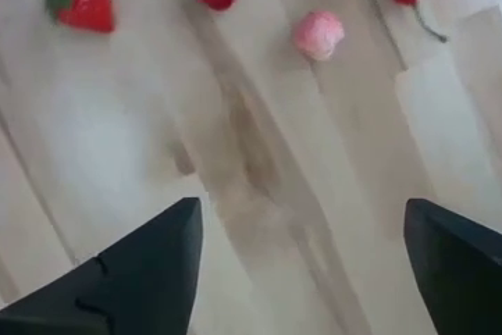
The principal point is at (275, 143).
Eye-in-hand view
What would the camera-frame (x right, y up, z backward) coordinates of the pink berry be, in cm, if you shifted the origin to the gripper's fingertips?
1.5, 7.8, -14.4
